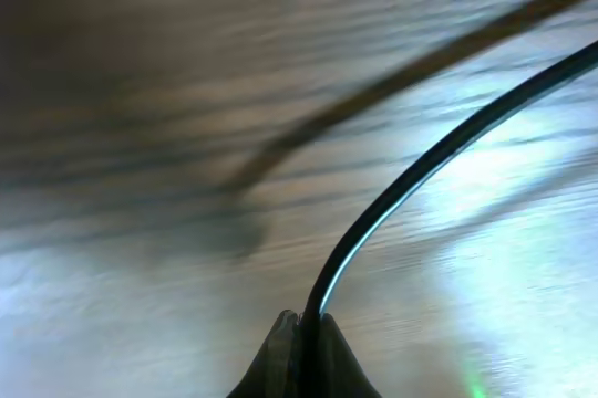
jaw tips to the charger near x=403, y=188 forward along the gripper's axis:
1 cm
offset from gripper axis to the charger near x=403, y=188:
2 cm right / 4 cm up
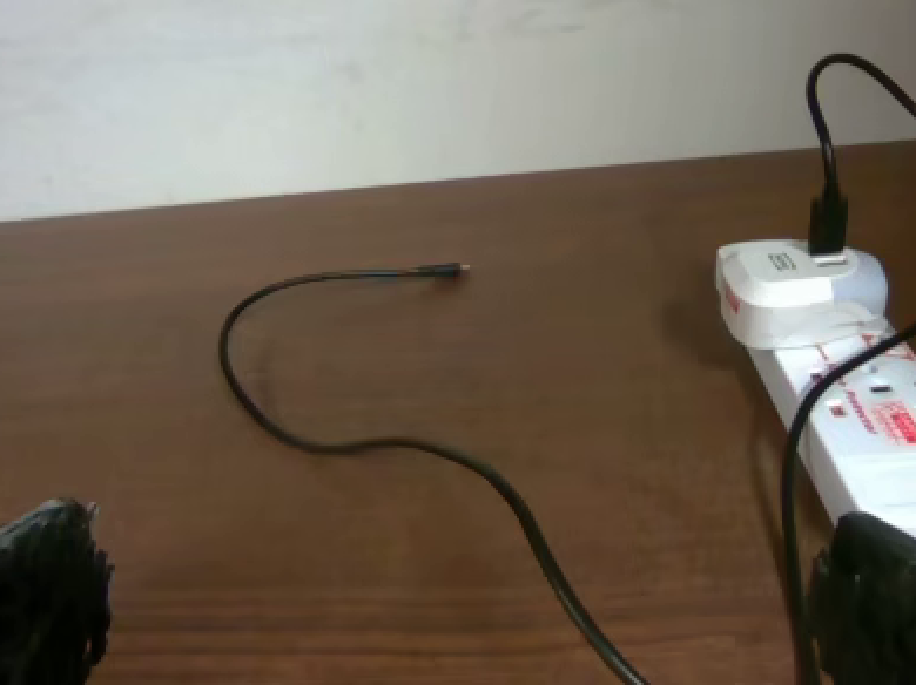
jaw tips to the socket near x=886, y=421 forward along the gripper's axis:
18 cm
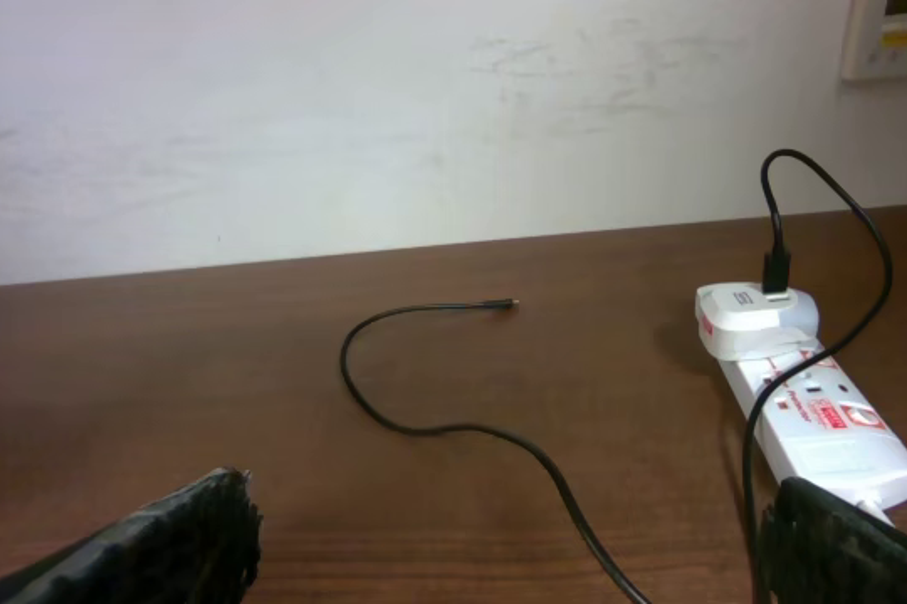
jaw tips to the socket near x=830, y=426 forward along the gripper's axis:
17 cm
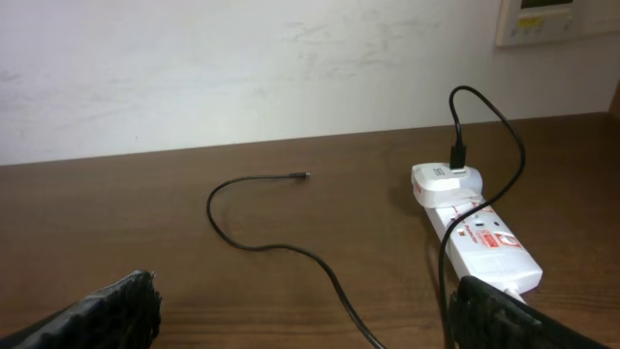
jaw tips to the socket near x=480, y=237 forward along the gripper's axis:
18 cm
